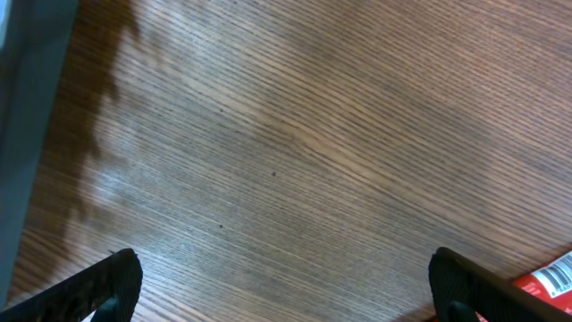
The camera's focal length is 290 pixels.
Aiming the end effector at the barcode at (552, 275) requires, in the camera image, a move down.
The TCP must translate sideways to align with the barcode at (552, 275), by 0.146 metres right.
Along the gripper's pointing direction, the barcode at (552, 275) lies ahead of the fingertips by 0.043 metres.
